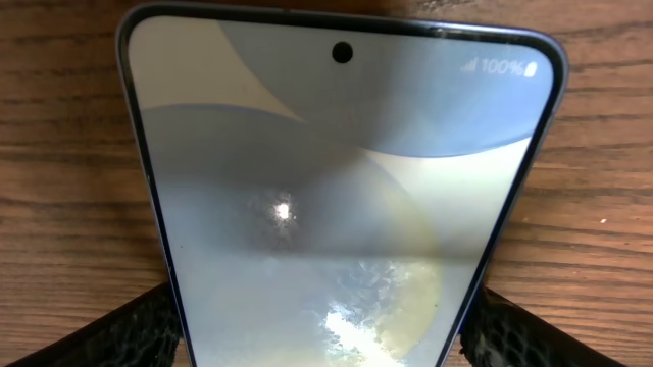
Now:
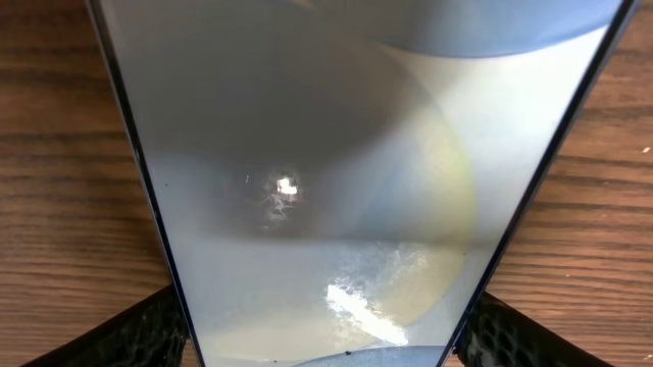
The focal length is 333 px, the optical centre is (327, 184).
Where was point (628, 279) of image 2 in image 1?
[601, 327]
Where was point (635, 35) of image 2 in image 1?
[581, 137]
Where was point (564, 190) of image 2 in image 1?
[538, 251]
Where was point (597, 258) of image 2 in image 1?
[572, 308]
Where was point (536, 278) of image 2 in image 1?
hidden
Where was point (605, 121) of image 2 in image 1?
[566, 199]
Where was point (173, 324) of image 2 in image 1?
on the gripper
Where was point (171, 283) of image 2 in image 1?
on the gripper
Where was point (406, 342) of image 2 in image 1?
out of view
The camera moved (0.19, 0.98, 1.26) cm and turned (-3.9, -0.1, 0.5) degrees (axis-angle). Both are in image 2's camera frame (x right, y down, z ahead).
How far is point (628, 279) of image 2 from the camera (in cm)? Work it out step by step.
Match in image 1: (601, 327)
Lens distortion: small
With the camera's turn undone = (601, 327) rotated by (3.9, 0.1, -0.5) degrees = (596, 299)
Shift in x = 596 - 628 = -32 px
Pixels from centre = 596 - 327 = 269 px
Depth = (focal length * move right - pixels from centre * move ahead) / shift = (333 * 0.19 - 269 * 1.26) / (-32) = (63.27 - 338.94) / (-32) = -275.67 / (-32) = 8.6 cm
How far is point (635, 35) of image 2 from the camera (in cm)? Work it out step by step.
Match in image 1: (581, 137)
Lens distortion: small
With the camera's turn undone = (581, 137) rotated by (3.9, 0.1, -0.5) degrees = (585, 111)
Shift in y = 111 - 35 = 76 px
Pixels from centre = 111 - 184 = -73 px
Depth = (focal length * move down - pixels from centre * move ahead) / shift = (333 * 0.98 - (-73) * 1.26) / 76 = (326.34 - (-91.98)) / 76 = 418.32 / 76 = 5.5 cm
